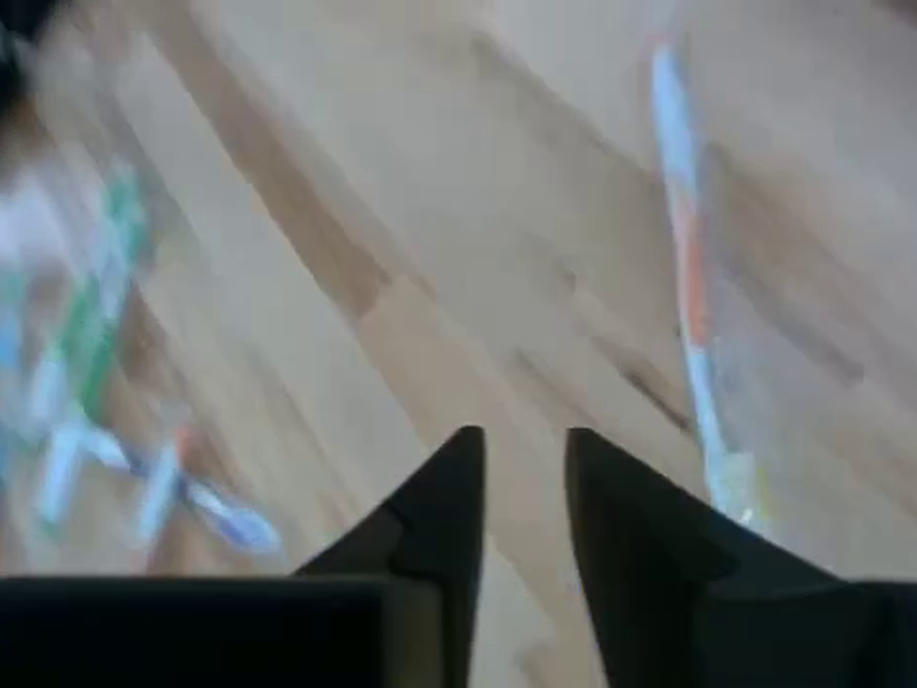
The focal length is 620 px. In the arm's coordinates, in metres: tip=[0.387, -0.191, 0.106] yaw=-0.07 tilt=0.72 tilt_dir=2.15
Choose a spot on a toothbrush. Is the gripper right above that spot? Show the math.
Toothbrush: at (692, 268)
Spot straight below the gripper: (657, 460)
Offset right in the image ≈ 0.016 m
Offset up in the image ≈ 0.065 m
Image right, in the arm's axes = (cos(yaw), sin(yaw)) = (cos(-0.07), sin(-0.07)) = (0.998, -0.070)
Image up, in the arm's axes = (-sin(yaw), cos(yaw)) = (0.070, 0.998)
Move = offset right · image right + offset up · image up = 0.016 · (0.998, -0.070) + 0.065 · (0.070, 0.998) = (0.021, 0.064) m
New position = tip + move = (0.387, -0.191) + (0.021, 0.064) = (0.408, -0.127) m
Length of the move = √(0.021² + 0.064²) = 0.067 m
Lined up (within 0.02 m)? 0.067 ≥ 0.02, so no
